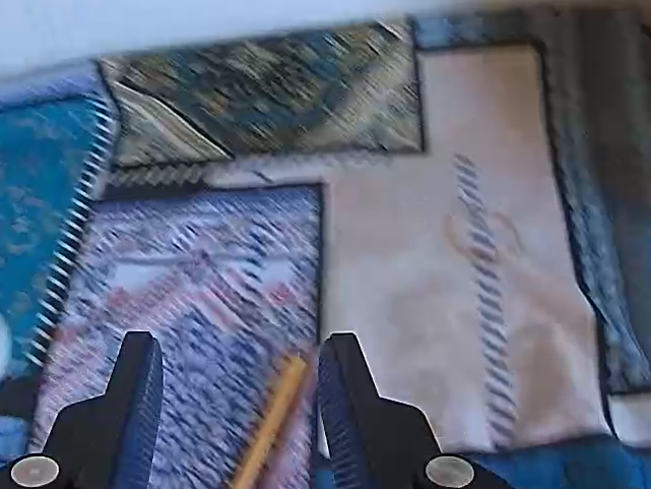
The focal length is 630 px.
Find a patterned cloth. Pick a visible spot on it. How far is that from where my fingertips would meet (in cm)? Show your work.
Where the fingertips would meet: at (238, 371), depth ~ 12.9 cm
Patterned cloth: at (304, 94), depth ~ 47.5 cm
Ahead = object depth - fingertip depth = 47.5 - 12.9 = 34.6 cm
Right of the fingertips ~ 5.3 cm
Down from the fingertips ~ -11.7 cm
Total distance = sqrt(ahead**2 + right**2 + down**2) = sqrt(34.6**2 + 5.3**2 + (-11.7)**2) = 36.9 cm
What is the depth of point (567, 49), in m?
0.402
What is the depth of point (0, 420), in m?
0.360
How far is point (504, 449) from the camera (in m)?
0.289
